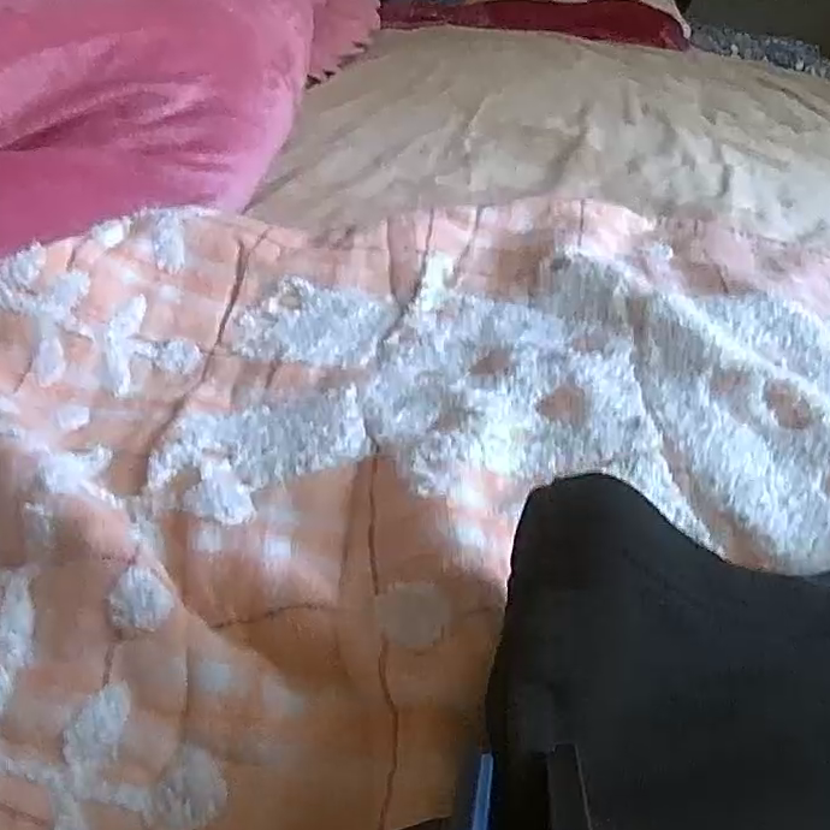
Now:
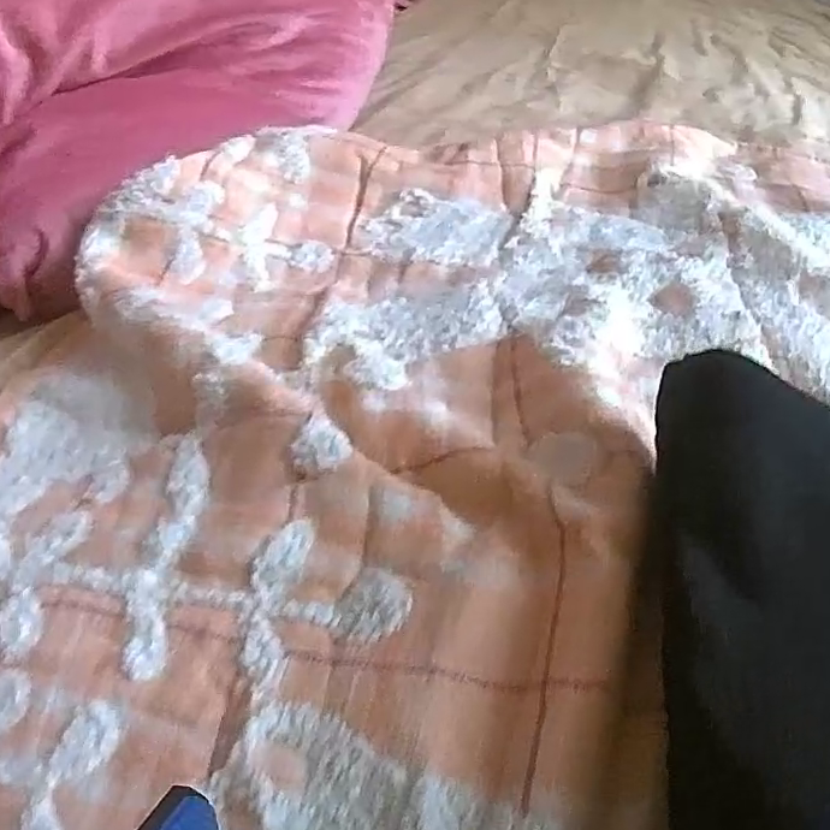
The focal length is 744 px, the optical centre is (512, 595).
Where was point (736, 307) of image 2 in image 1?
[636, 412]
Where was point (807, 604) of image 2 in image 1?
[683, 807]
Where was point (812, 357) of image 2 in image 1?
[720, 470]
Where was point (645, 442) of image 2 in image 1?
[501, 595]
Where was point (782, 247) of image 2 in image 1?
[693, 338]
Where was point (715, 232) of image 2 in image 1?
[619, 323]
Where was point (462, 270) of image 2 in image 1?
[334, 372]
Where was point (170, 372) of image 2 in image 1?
[3, 498]
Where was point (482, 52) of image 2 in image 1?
[400, 122]
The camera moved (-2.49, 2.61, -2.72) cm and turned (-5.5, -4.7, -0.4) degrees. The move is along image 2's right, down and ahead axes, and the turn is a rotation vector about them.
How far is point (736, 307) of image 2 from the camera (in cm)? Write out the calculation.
Same point in image 1: (636, 412)
Lens distortion: too large to triangulate
Depth ≈ 27.6 cm
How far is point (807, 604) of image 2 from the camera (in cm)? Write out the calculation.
Same point in image 1: (683, 807)
Lens distortion: too large to triangulate
Depth ≈ 16.5 cm
